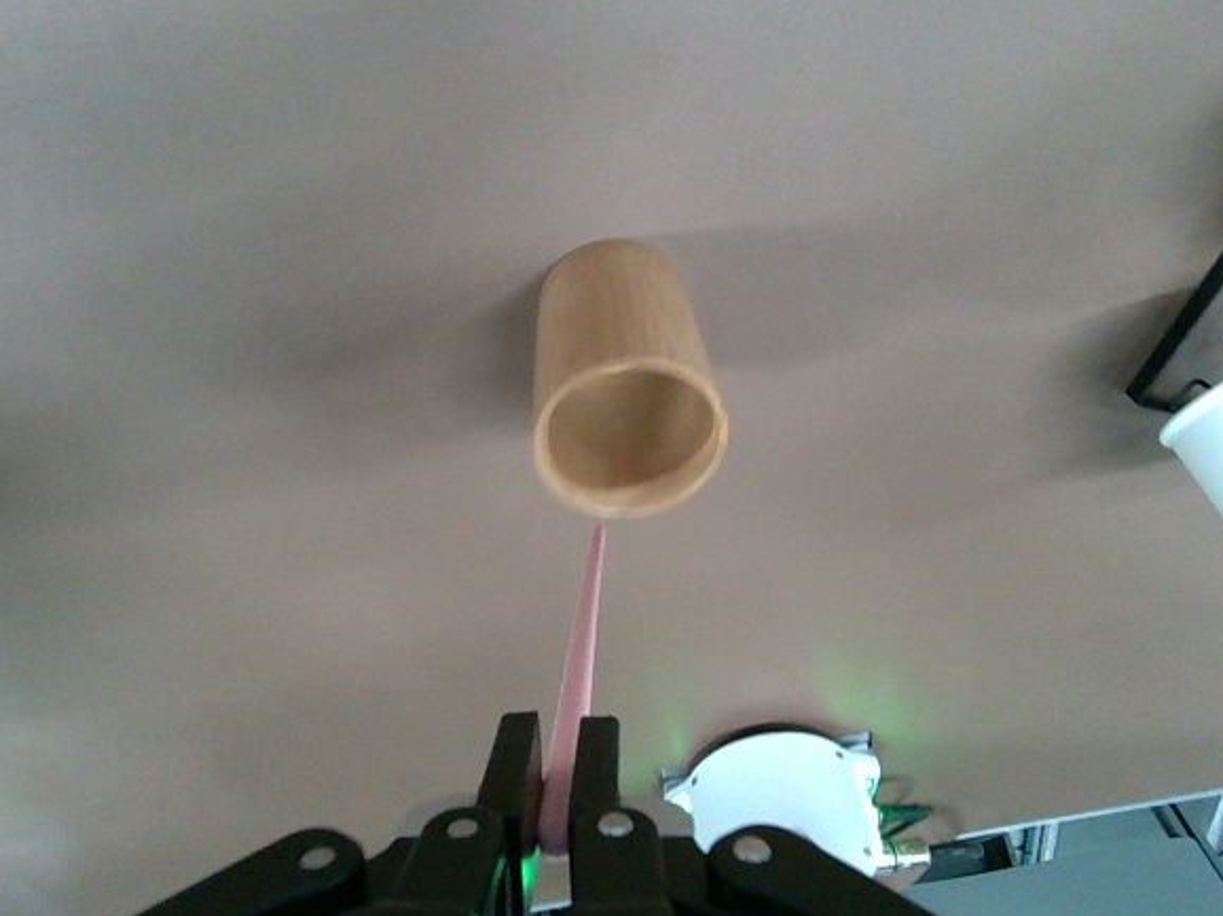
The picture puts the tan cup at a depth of 0.412 m.
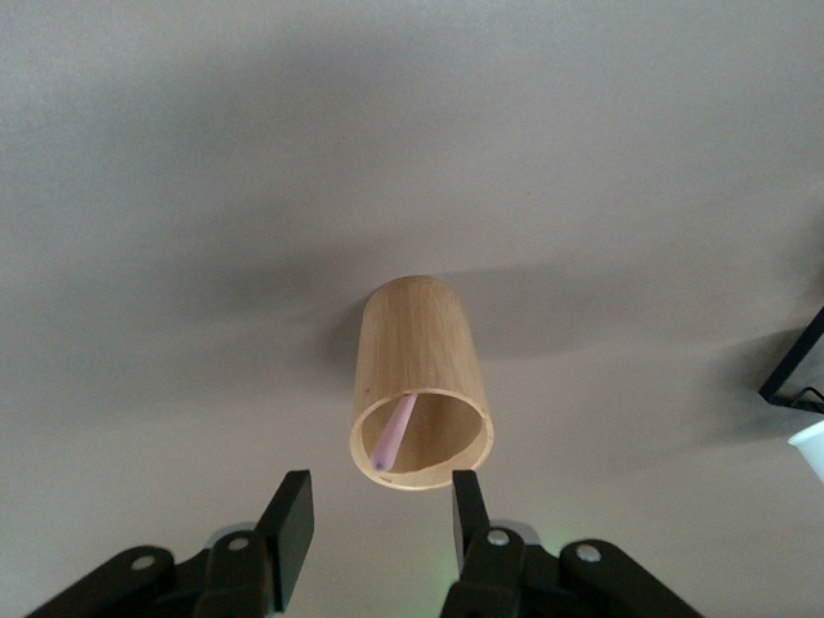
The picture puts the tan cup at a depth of 0.296 m.
